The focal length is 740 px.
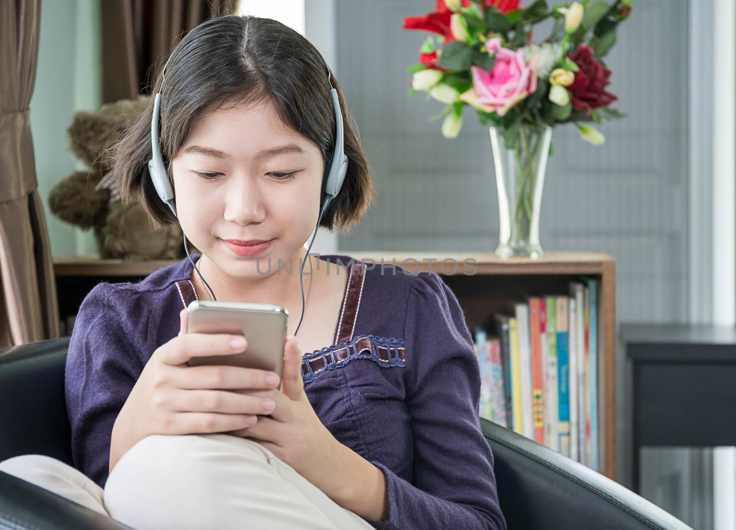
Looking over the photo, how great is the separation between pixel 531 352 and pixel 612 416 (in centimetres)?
21

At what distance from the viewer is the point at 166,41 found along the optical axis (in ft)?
6.35

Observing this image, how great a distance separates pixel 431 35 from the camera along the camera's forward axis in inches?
87.5

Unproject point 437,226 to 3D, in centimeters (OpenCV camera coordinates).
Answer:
(22, -12, 228)

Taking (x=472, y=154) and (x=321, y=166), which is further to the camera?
(x=472, y=154)

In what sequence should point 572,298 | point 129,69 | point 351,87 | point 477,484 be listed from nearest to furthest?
point 477,484 → point 572,298 → point 129,69 → point 351,87

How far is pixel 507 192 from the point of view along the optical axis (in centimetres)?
161

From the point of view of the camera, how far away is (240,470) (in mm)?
603

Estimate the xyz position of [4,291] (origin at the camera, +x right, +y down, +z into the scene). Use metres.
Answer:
(-0.63, 0.05, 1.28)

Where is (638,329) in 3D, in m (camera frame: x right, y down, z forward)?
(0.68, 0.16, 1.86)

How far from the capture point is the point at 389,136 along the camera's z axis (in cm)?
226

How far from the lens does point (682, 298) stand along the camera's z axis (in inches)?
88.4

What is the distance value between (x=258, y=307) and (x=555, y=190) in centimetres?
181

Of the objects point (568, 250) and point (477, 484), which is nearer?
point (477, 484)

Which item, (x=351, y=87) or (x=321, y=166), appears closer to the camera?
(x=321, y=166)

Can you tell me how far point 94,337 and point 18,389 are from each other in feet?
0.32

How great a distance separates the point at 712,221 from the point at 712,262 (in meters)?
0.12

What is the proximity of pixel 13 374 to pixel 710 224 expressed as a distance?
1.93m

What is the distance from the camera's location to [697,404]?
1.55 meters

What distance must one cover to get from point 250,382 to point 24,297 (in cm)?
82

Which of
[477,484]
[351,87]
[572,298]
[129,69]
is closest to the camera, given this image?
[477,484]

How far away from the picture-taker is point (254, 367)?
64cm

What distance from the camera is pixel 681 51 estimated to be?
7.20 feet
